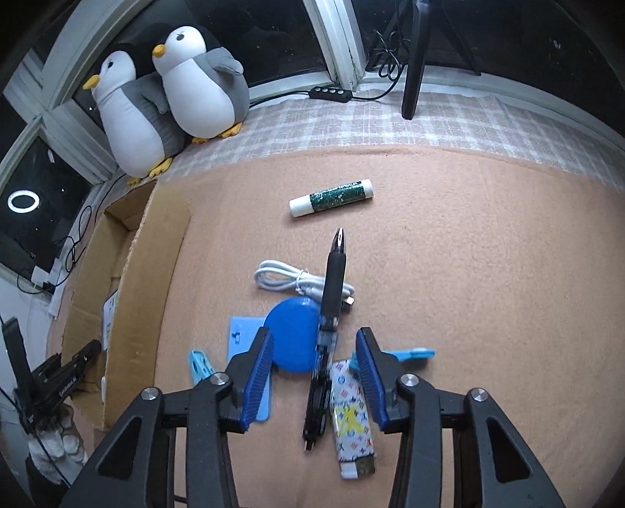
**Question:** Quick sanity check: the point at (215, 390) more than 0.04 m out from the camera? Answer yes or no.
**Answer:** yes

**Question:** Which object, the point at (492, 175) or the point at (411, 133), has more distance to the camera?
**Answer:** the point at (411, 133)

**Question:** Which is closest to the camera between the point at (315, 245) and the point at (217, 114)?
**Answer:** the point at (315, 245)

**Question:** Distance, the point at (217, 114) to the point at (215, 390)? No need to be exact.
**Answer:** 0.35 m

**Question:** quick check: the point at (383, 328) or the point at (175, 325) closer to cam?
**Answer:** the point at (383, 328)

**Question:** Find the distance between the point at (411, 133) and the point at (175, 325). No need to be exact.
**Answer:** 0.32 m

